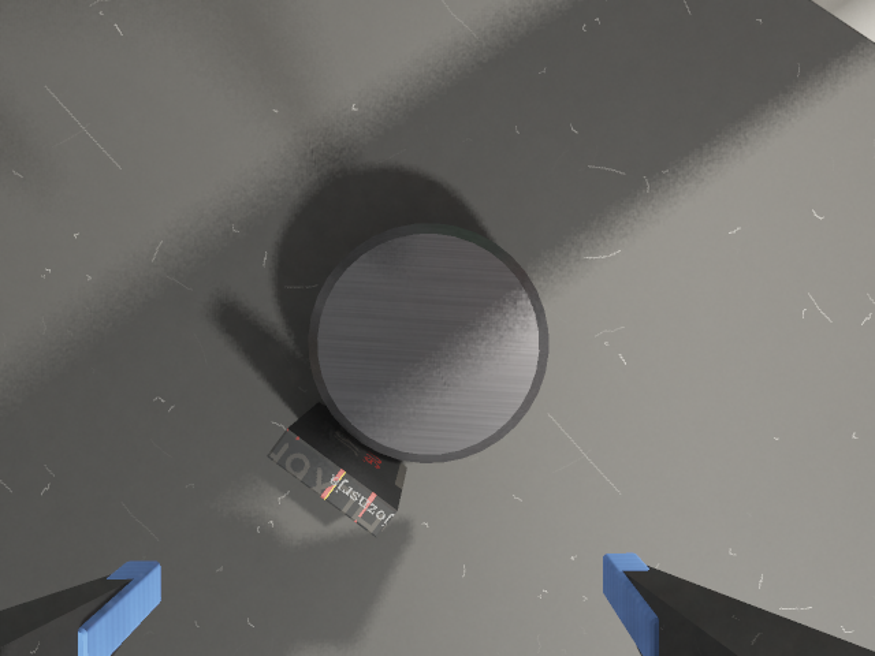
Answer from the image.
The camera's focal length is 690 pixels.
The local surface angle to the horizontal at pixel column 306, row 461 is 0°.
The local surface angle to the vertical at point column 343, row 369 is 90°.
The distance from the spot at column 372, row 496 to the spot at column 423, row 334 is 2 inches.
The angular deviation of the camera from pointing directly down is 3°.
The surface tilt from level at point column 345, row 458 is 90°.
